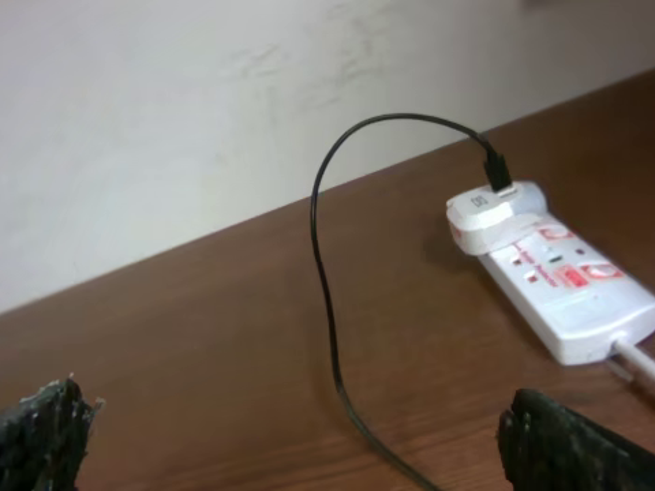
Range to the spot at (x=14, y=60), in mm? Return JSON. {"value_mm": 496}
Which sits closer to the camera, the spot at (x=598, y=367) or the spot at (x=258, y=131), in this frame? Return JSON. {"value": "spot at (x=598, y=367)"}
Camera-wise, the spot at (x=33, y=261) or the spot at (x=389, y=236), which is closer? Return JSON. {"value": "spot at (x=389, y=236)"}
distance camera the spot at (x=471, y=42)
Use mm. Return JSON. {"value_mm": 561}
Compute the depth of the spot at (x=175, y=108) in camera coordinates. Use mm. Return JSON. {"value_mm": 547}
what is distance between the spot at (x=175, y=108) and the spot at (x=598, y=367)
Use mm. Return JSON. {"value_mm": 511}
